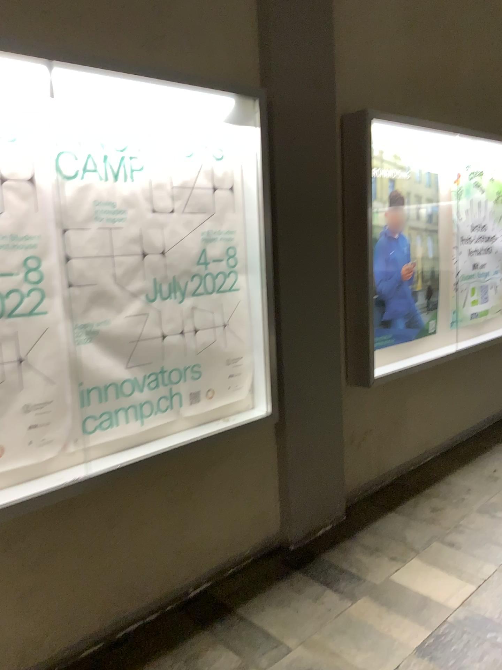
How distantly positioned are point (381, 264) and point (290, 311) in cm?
83

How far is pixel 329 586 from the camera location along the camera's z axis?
255 cm

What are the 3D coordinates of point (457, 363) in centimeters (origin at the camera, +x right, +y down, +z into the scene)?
(153, 27, 412)

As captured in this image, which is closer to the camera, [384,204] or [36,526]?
[36,526]

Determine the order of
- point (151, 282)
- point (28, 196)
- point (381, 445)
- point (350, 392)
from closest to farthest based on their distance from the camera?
point (28, 196)
point (151, 282)
point (350, 392)
point (381, 445)

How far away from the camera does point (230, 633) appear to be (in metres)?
2.26

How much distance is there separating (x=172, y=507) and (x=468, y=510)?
174 cm

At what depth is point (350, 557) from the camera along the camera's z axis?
277 centimetres

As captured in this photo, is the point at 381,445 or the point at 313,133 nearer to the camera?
the point at 313,133

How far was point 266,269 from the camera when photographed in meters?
2.62

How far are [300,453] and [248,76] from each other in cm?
183

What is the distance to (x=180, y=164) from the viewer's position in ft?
7.49

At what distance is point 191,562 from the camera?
2535mm

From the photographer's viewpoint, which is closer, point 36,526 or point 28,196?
point 28,196

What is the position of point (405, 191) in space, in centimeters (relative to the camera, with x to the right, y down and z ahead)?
(95, -83, 340)

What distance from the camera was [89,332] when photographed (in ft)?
6.77

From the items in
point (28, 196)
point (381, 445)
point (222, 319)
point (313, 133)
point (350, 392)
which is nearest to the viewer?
point (28, 196)

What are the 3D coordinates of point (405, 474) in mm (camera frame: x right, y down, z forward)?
(1018, 956, 3650)

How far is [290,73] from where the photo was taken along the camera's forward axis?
2592 mm

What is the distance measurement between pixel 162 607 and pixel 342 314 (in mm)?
1662

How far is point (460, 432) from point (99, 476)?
3.02 metres

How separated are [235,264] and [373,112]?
4.38ft

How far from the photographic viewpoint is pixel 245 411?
8.69ft
